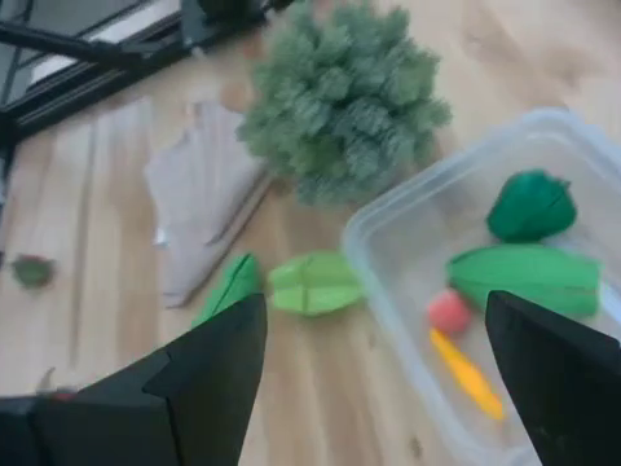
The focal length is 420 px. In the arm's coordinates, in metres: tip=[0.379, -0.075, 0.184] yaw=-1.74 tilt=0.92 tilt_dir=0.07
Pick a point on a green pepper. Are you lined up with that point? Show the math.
Green pepper: pixel (528, 206)
Going straight down, the gripper lands at: (433, 392)
Offset right in the image ≈ 0.072 m
Offset up in the image ≈ 0.113 m
Image right, in the arm's axes = (cos(yaw), sin(yaw)) = (cos(-1.74), sin(-1.74)) = (-0.168, -0.986)
Image up, in the arm's axes = (-sin(yaw), cos(yaw)) = (0.986, -0.168)
Move = offset right × image right + offset up × image up = 0.072 × (-0.168, -0.986) + 0.113 × (0.986, -0.168) = (0.099, -0.090) m
Target = tip + move = (0.379, -0.075) + (0.099, -0.090) = (0.478, -0.165) m
Distance to move = √(0.099² + (-0.090)²) = 0.134 m
Lined up (within 0.02 m)? 0.134 ≥ 0.02, so no
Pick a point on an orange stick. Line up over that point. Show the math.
Orange stick: pixel (466, 373)
Going straight down, the gripper lands at: (433, 392)
Offset right in the image ≈ 0.017 m
Offset up in the image ≈ 0.018 m
Image right, in the arm's axes = (cos(yaw), sin(yaw)) = (cos(-1.74), sin(-1.74)) = (-0.168, -0.986)
Image up, in the arm's axes = (-sin(yaw), cos(yaw)) = (0.986, -0.168)
Move = offset right × image right + offset up × image up = 0.017 × (-0.168, -0.986) + 0.018 × (0.986, -0.168) = (0.015, -0.020) m
Target = tip + move = (0.379, -0.075) + (0.015, -0.020) = (0.394, -0.095) m
Distance to move = √(0.015² + (-0.020)²) = 0.025 m
Lined up before moving (within 0.02 m)? 0.025 ≥ 0.02, so no
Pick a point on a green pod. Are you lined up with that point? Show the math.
Green pod: pixel (524, 275)
Going straight down, the gripper lands at: (433, 392)
Offset right in the image ≈ 0.060 m
Offset up in the image ≈ 0.066 m
Image right, in the arm's axes = (cos(yaw), sin(yaw)) = (cos(-1.74), sin(-1.74)) = (-0.168, -0.986)
Image up, in the arm's axes = (-sin(yaw), cos(yaw)) = (0.986, -0.168)
Move = offset right × image right + offset up × image up = 0.060 × (-0.168, -0.986) + 0.066 × (0.986, -0.168) = (0.055, -0.070) m
Target = tip + move = (0.379, -0.075) + (0.055, -0.070) = (0.434, -0.145) m
Distance to move = √(0.055² + (-0.070)²) = 0.089 m
Lined up (within 0.02 m)? 0.089 ≥ 0.02, so no
